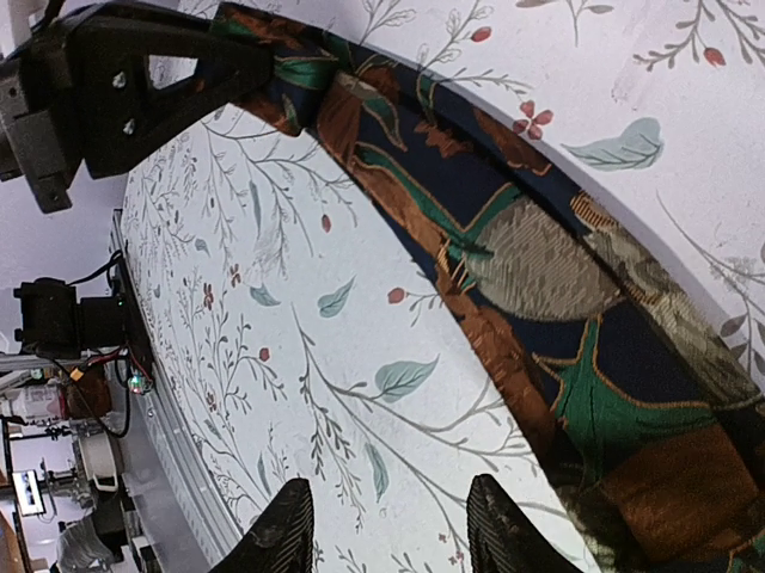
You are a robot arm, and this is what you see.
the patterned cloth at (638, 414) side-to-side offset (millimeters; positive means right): 56
